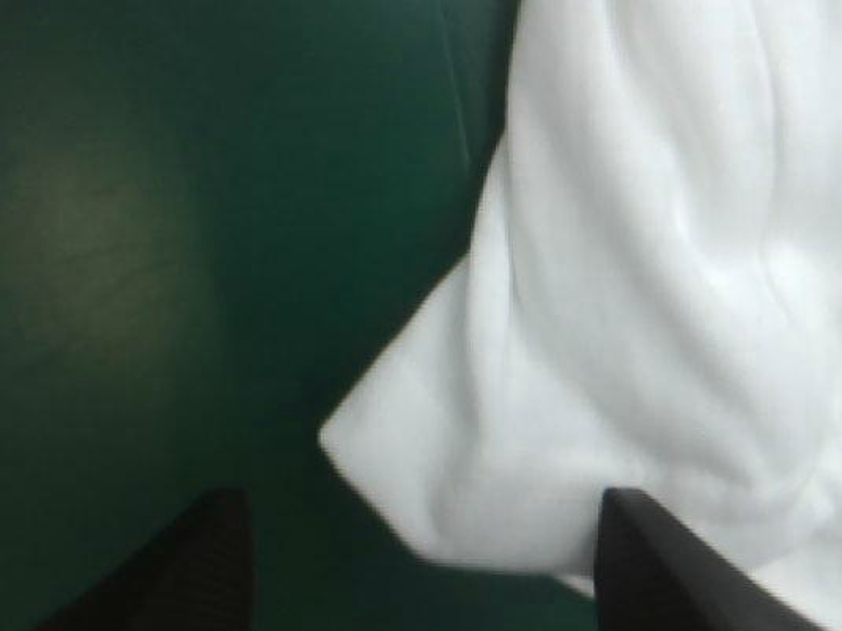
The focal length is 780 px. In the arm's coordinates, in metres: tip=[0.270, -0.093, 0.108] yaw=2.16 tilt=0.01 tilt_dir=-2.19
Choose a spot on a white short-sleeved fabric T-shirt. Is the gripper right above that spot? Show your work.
White short-sleeved fabric T-shirt: at (682, 313)
Spot straight below the gripper: (430, 495)
Gap right in the image ≈ 0.039 m
Gap up in the image ≈ 0.032 m
Image right, in the arm's axes = (cos(yaw), sin(yaw)) = (cos(2.16), sin(2.16)) = (-0.556, 0.831)
Image up, in the arm's axes = (-sin(yaw), cos(yaw)) = (-0.831, -0.556)
Move = gap right × image right + gap up × image up = 0.039 × (-0.556, 0.831) + 0.032 × (-0.831, -0.556) = (-0.048, 0.015) m
New position = tip + move = (0.270, -0.093) + (-0.048, 0.015) = (0.222, -0.078) m
Length of the move = √((-0.048)² + 0.015²) = 0.050 m
Lined up (within 0.02 m)? 0.050 ≥ 0.02, so no
